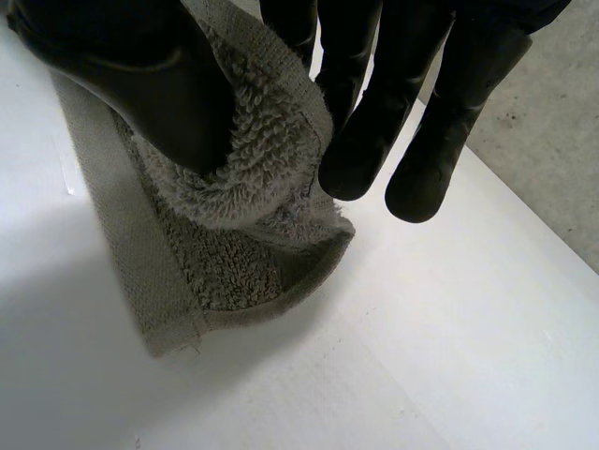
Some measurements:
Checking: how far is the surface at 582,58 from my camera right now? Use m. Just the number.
0.511
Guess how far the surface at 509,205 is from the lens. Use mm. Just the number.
528
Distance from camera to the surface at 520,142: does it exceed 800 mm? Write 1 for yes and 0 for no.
0
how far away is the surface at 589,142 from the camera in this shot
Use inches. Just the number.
20.8
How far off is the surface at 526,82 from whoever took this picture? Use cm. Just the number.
55.3
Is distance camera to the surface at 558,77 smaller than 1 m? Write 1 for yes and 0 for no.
1
